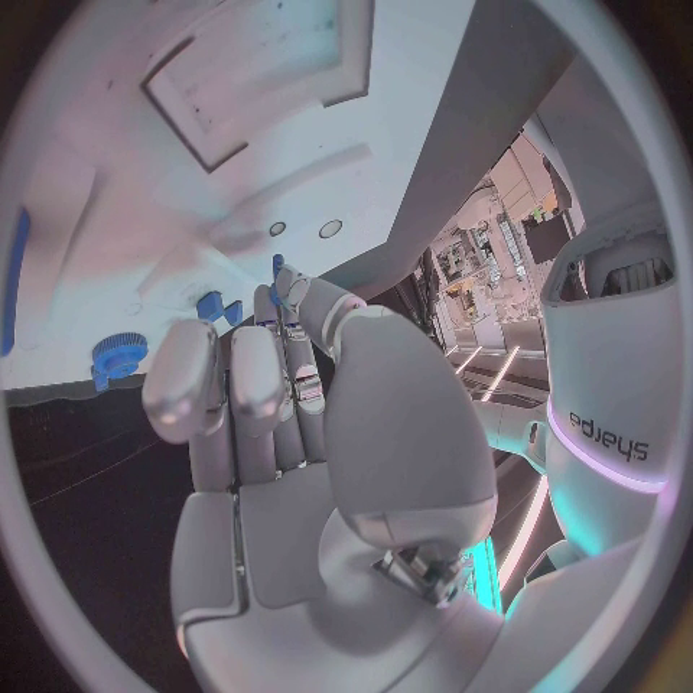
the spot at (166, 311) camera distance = 0.129 m.
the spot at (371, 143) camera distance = 0.097 m.
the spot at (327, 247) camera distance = 0.194 m.
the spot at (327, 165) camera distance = 0.098 m.
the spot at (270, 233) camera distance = 0.128 m.
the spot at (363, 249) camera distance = 0.249 m.
